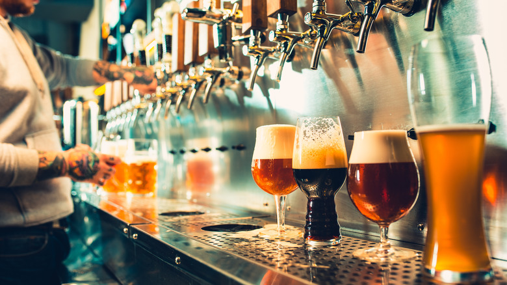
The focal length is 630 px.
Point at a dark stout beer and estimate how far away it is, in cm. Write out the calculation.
Location: (320, 176)
Opposite edges: (318, 117), (322, 244)
Span in the image = √((322 - 318)² + (244 - 117)²) = 127 px
Physical span ≈ 16.8 cm
Distance = focal length · physical span / span in the image = 630 · 16.8 / 127 = 83.3 cm
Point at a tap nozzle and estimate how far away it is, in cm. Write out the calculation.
Location: (288, 40)
Opposite edges: (277, 81), (288, 15)
Span in the image = √((288 - 277)² + (81 - 15)²) = 67 px
Physical span ≈ 10.7 cm
Distance = focal length · physical span / span in the image = 630 · 10.7 / 67 = 100.6 cm
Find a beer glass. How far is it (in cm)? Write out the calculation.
Location: (382, 186)
Opposite edges: (381, 131), (385, 261)
Span in the image = √((385 - 381)² + (261 - 131)²) = 130 px
Physical span ≈ 15.5 cm
Distance = focal length · physical span / span in the image = 630 · 15.5 / 130 = 75.1 cm
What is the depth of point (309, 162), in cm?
82.5
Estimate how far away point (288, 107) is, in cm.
118.0
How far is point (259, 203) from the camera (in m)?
1.28
